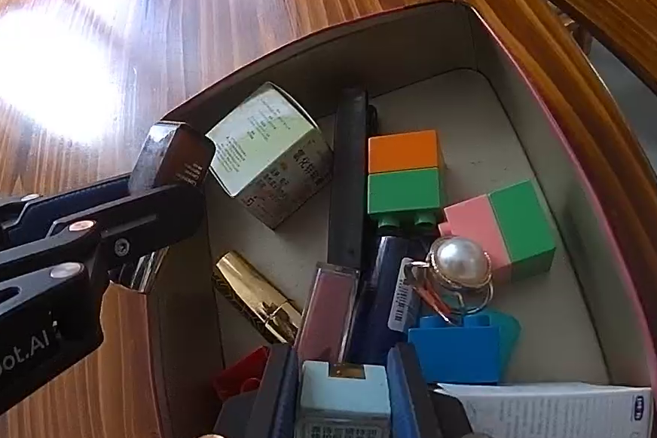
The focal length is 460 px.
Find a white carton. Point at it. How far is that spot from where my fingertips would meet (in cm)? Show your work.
Where the fingertips would meet: at (344, 368), depth ≈ 12.9 cm
White carton: at (271, 162), depth ≈ 20.0 cm
Ahead = object depth − fingertip depth = 20.0 − 12.9 = 7.1 cm
Right of the fingertips ≈ -3.2 cm
Down from the fingertips ≈ -7.1 cm
Total distance = √(ahead² + right² + down²) = √(7.1² + (-3.2)² + (-7.1)²) = 10.5 cm
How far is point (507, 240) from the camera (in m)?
0.169
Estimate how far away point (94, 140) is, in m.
0.329
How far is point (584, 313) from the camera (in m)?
0.178
